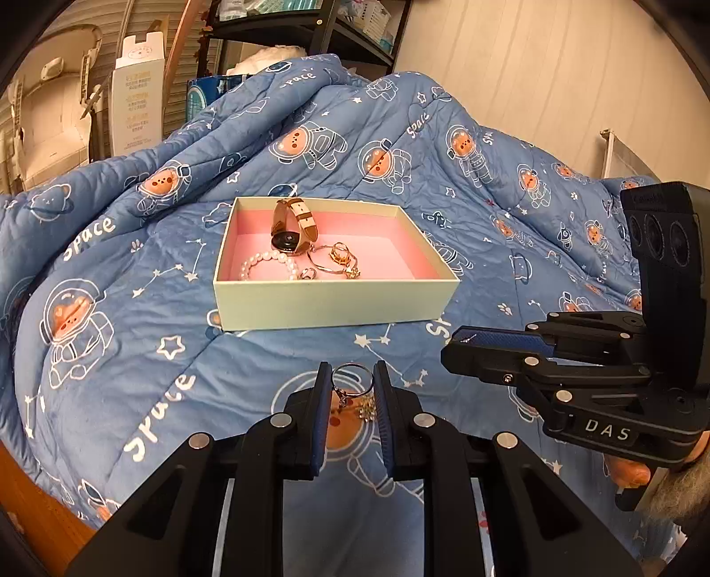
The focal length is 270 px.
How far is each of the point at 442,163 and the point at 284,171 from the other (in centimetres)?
30.4

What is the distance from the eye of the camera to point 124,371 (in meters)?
0.134

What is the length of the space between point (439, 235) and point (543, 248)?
0.303 metres

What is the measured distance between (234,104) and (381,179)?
30.1cm

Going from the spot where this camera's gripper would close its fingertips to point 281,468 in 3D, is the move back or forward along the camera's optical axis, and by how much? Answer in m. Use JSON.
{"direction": "back", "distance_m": 0.066}

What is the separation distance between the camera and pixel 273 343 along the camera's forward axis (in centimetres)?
19.6

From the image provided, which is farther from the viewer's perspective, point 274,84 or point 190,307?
point 274,84

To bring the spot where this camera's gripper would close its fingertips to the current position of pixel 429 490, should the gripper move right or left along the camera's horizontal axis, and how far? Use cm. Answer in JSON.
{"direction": "right", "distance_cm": 1.9}

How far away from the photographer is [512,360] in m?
0.112

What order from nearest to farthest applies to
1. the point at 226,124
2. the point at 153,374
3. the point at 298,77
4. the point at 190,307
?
the point at 153,374, the point at 190,307, the point at 226,124, the point at 298,77

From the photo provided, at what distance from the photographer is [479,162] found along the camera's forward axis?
46.2 cm

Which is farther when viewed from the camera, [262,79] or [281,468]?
[262,79]

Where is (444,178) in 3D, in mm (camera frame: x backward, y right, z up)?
(-474, 176, 235)

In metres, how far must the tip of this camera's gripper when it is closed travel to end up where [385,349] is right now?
0.091

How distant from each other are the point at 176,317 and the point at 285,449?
0.170 metres

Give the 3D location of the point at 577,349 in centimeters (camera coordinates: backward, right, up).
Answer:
(-11.4, 12.7, -2.8)

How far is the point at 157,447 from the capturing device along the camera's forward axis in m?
0.110

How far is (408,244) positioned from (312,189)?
0.601ft

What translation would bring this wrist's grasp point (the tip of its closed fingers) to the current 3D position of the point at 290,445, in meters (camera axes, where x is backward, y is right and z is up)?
(0.059, -0.019, -0.009)

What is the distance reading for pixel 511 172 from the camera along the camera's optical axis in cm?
47.2

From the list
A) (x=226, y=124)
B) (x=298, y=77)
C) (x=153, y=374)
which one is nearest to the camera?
(x=153, y=374)

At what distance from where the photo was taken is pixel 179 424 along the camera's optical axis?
127 millimetres

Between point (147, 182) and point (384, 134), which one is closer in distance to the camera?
point (147, 182)

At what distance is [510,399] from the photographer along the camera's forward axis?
20.3 centimetres

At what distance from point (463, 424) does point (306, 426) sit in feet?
0.488

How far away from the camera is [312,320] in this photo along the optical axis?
21.1 cm

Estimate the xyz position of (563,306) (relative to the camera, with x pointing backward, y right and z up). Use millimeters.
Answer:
(-338, 331, -13)
